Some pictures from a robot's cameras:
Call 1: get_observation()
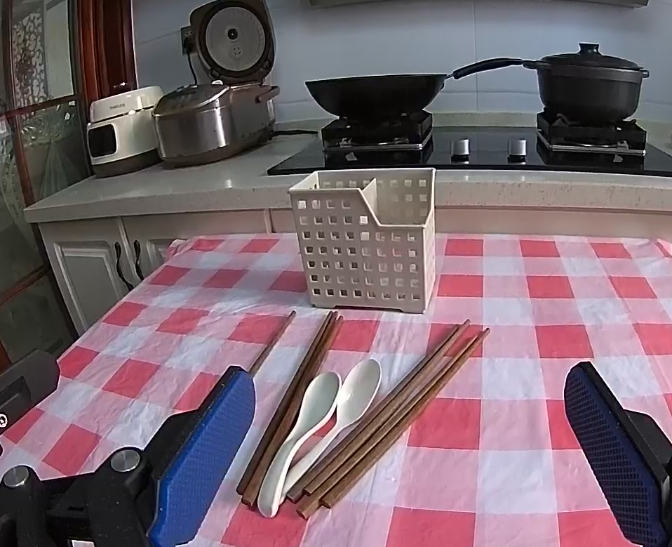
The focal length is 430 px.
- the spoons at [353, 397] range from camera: 36.4 cm
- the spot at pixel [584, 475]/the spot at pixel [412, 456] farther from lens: the spot at pixel [412, 456]
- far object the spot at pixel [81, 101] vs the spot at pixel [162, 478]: the spot at pixel [81, 101]
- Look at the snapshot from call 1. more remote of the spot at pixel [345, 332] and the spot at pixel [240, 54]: the spot at pixel [240, 54]
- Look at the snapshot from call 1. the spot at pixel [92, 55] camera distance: 122.7 cm
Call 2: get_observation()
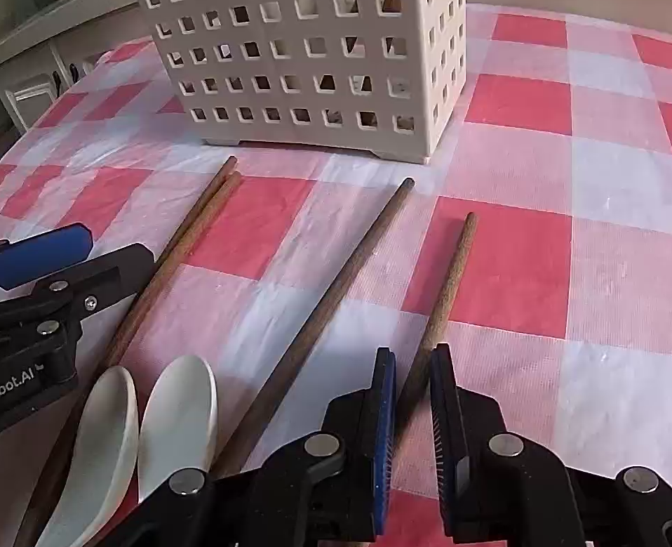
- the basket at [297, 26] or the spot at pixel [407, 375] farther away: the basket at [297, 26]
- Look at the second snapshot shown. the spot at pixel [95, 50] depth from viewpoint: 52.7 cm
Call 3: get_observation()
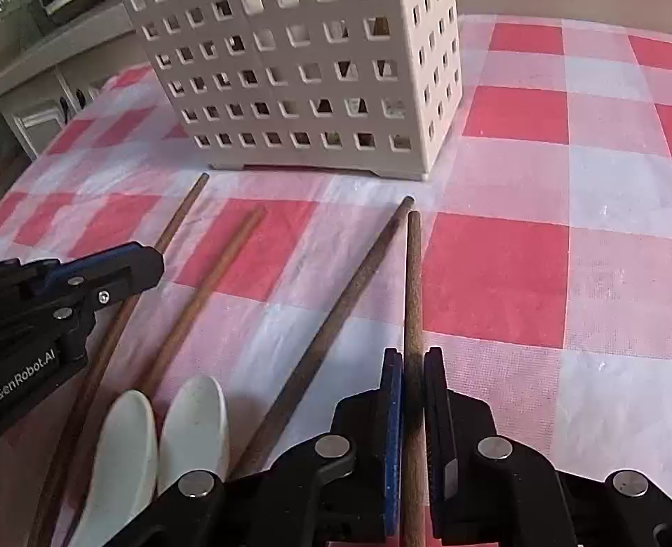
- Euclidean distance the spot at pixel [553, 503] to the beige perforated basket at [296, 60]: 17.4 cm
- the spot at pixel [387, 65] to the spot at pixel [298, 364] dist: 11.7 cm
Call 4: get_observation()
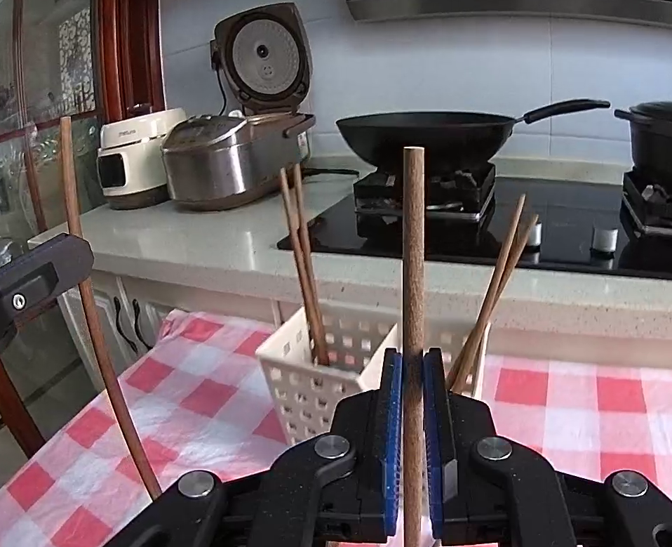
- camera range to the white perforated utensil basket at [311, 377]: 28.6 cm
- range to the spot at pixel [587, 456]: 32.3 cm
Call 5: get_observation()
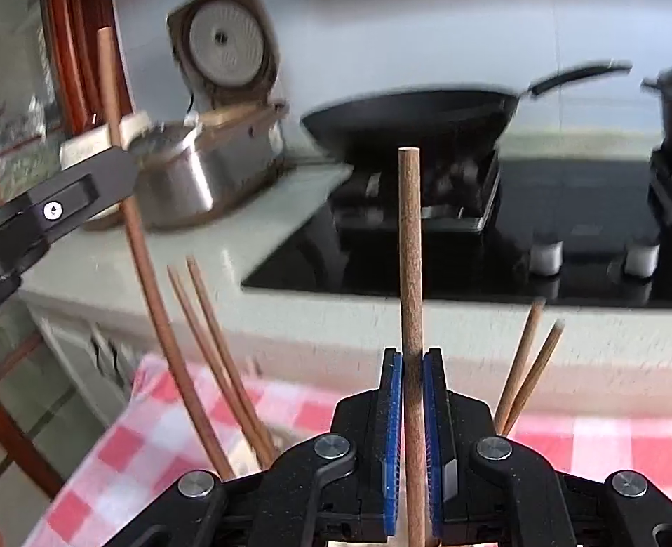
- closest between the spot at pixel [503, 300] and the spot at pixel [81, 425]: the spot at pixel [503, 300]
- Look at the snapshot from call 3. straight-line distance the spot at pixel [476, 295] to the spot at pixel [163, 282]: 14.5 cm
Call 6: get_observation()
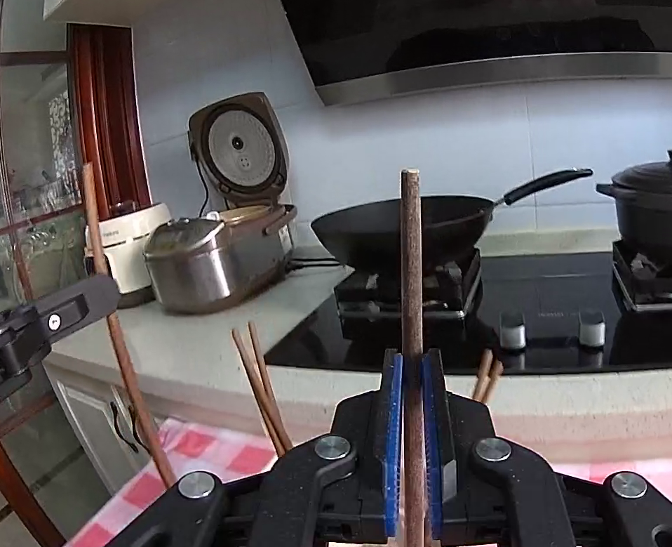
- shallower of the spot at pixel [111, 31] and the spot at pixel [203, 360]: the spot at pixel [203, 360]
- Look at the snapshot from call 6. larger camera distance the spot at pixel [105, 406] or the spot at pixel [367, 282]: the spot at pixel [105, 406]
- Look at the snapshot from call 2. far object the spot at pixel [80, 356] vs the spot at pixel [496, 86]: the spot at pixel [496, 86]
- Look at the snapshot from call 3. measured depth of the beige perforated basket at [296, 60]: 16.5 cm
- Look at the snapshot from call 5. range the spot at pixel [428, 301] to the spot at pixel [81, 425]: 174.8 cm
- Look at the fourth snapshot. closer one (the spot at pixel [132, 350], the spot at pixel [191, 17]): the spot at pixel [132, 350]
